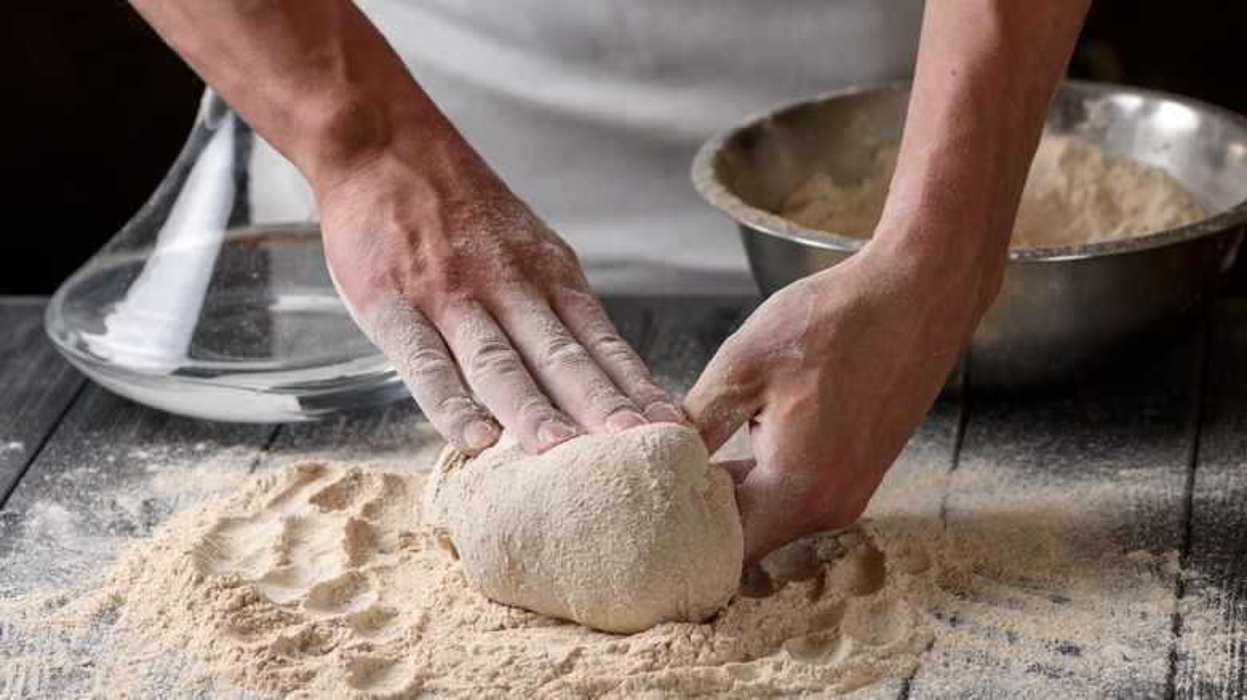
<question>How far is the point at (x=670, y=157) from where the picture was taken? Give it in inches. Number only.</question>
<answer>51</answer>
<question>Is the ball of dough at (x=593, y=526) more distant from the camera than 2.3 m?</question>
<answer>no</answer>
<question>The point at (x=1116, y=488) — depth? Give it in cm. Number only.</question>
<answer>107</answer>
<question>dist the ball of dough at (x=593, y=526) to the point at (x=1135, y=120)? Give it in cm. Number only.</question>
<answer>44</answer>
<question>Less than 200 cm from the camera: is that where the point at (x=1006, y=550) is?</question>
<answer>yes</answer>
